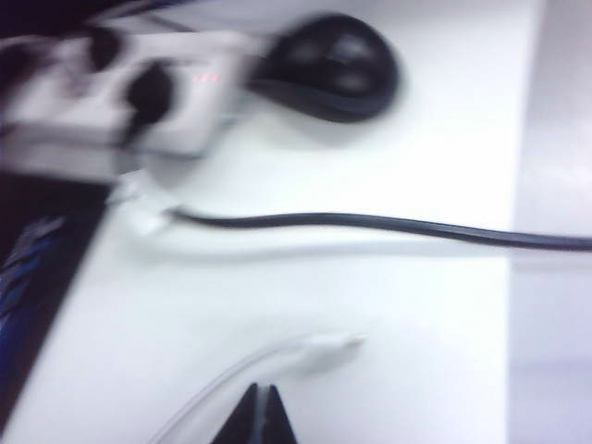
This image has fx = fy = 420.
For the jaws to reach the mouse @ 331,69, they need to travel 2.3 cm right, 4.1 cm up and 18.0 cm forward.
